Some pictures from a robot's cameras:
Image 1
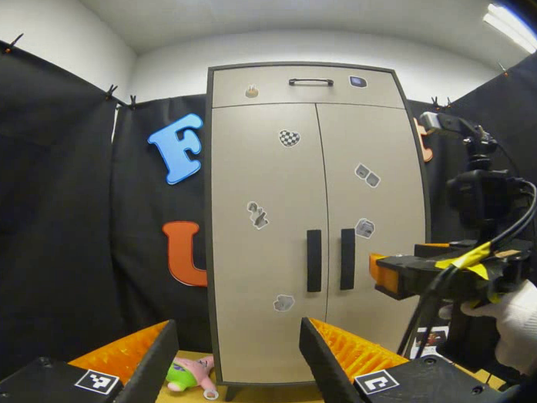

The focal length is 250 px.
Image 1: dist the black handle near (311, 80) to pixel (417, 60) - 168.1 cm
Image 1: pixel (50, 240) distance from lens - 58.3 cm
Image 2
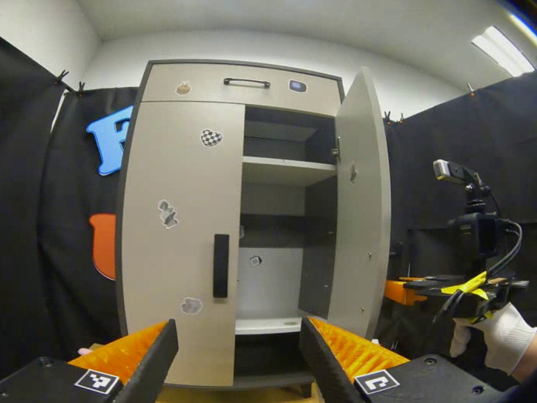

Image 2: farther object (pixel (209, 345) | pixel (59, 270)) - Pixel (59, 270)
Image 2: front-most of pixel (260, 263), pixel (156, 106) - Pixel (156, 106)
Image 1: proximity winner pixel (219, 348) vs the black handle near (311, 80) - Pixel (219, 348)
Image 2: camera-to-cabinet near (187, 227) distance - 47.7 cm
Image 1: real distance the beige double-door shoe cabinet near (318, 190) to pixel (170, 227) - 66.8 cm
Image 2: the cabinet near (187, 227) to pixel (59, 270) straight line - 77.4 cm
